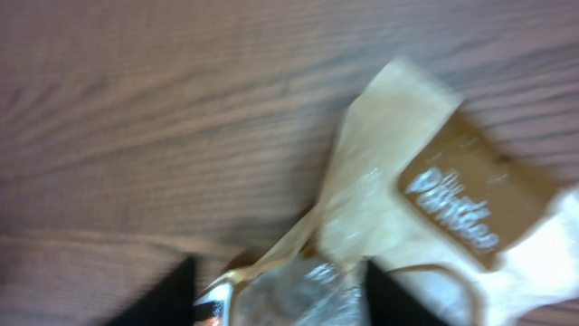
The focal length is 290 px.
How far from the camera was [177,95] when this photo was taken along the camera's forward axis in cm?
20.7

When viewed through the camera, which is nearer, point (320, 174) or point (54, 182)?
point (320, 174)

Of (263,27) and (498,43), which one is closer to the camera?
(498,43)

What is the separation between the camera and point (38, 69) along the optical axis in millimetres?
234

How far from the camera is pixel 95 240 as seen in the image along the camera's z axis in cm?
23.5

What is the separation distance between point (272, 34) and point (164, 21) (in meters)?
0.08

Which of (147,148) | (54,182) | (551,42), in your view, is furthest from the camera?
(54,182)

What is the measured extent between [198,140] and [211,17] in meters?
0.08

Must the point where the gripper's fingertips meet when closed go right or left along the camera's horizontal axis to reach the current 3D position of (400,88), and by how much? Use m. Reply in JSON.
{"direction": "right", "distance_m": 0.065}

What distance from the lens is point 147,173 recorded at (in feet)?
0.72

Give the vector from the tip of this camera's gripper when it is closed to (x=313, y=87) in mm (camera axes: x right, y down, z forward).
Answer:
(17, -82, 90)

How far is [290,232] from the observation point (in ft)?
0.64

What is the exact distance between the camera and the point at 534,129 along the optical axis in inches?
6.25

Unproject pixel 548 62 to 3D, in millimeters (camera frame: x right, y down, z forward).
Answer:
(140, -53, 155)

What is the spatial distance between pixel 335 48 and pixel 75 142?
8.34 inches

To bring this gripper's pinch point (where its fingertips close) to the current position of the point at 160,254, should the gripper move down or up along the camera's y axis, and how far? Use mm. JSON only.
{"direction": "down", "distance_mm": 36}

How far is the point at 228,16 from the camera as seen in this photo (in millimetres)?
194

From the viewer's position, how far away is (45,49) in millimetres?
231

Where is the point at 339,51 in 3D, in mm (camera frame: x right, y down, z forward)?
(32, -68, 180)

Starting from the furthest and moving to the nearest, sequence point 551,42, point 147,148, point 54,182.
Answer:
point 54,182, point 147,148, point 551,42

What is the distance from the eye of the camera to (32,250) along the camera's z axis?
0.25 m

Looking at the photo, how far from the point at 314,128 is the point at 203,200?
0.309ft

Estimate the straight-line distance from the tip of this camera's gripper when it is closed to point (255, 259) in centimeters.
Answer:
11.6

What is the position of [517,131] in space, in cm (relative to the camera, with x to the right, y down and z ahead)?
(12.8, -1.7, 16.1)

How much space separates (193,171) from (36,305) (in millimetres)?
199

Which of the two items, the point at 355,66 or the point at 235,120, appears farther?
the point at 235,120

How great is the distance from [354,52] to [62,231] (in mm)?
267
